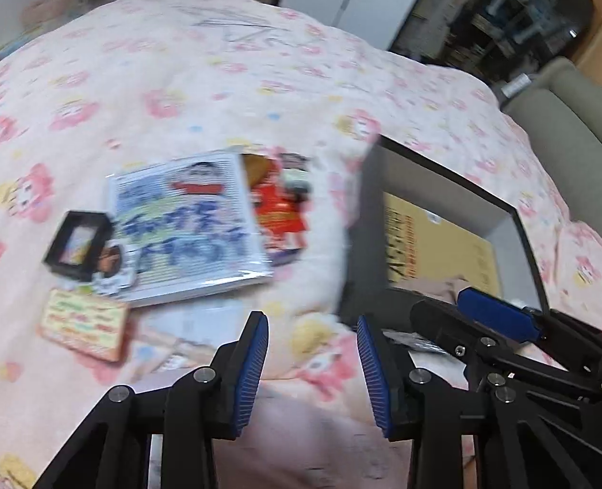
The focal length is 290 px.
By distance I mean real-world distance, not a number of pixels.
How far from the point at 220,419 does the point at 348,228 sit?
0.313 metres

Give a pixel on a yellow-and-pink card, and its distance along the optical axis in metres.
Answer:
(83, 324), 0.214 metres

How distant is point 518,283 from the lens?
14.73 inches

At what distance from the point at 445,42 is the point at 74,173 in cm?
215.8

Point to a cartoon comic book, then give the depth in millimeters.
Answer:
(190, 225), 279 millimeters

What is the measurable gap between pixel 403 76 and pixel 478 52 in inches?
51.21

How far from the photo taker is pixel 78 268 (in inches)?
8.96

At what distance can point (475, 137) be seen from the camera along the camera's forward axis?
2.383ft

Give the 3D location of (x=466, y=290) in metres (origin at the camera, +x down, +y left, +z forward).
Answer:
(0.029, -0.103, 0.162)

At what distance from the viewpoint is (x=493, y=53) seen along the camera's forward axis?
141.3 centimetres

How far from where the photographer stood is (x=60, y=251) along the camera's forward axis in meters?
0.231

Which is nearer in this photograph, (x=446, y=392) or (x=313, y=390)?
(x=446, y=392)

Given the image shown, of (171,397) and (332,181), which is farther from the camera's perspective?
(332,181)

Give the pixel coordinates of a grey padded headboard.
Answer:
(599,149)

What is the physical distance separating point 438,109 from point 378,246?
2.522 feet

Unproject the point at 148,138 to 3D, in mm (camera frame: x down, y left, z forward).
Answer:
(-155, 224, 369)

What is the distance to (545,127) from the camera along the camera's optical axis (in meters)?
0.877

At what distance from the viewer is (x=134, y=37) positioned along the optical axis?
511 mm

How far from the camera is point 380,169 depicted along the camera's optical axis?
32.3cm

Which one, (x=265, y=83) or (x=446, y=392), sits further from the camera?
(x=265, y=83)

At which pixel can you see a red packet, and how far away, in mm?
[278,216], 340 mm
